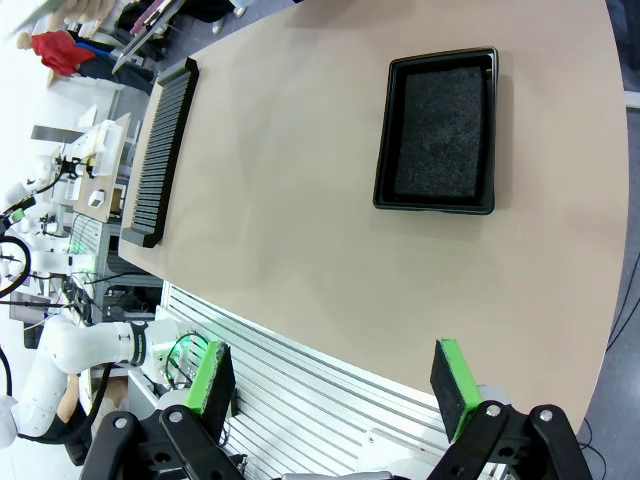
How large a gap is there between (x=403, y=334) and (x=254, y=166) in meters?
0.38

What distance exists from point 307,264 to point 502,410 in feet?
1.36

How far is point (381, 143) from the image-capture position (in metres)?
0.41

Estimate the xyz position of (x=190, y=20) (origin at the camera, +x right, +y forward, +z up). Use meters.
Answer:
(-1.410, 3.159, 2.443)

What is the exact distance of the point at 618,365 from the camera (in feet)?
2.88

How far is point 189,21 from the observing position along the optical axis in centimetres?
317.8

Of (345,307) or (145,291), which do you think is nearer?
(345,307)

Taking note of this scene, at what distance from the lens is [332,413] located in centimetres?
62.1

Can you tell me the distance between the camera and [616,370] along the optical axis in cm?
88.0

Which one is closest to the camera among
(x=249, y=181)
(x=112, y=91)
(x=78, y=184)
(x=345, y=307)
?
(x=345, y=307)

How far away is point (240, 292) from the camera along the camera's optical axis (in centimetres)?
58.7

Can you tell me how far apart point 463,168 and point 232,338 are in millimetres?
672

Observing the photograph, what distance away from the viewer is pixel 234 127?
65.9 centimetres

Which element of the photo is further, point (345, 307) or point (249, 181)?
point (249, 181)

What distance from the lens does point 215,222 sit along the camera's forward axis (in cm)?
66.0

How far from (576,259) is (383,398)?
1.287 feet

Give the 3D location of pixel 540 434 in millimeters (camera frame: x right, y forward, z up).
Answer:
(61, 77, -52)

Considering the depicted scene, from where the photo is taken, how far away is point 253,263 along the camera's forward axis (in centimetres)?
57.3

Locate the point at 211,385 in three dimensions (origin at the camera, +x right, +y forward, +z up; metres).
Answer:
(-0.036, 0.109, -0.046)

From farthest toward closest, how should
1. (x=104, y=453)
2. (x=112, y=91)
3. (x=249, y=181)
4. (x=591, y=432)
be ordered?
(x=112, y=91) → (x=591, y=432) → (x=249, y=181) → (x=104, y=453)

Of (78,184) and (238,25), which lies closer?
(78,184)

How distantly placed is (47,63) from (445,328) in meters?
3.56

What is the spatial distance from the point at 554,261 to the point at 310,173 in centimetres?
34.5
